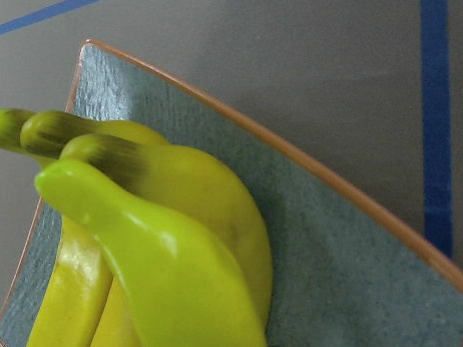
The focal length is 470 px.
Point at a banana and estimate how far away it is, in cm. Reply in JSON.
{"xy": [191, 308], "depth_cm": 12.3}
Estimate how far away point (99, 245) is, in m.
0.139
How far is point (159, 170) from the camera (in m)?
0.158
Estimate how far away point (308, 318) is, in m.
0.176
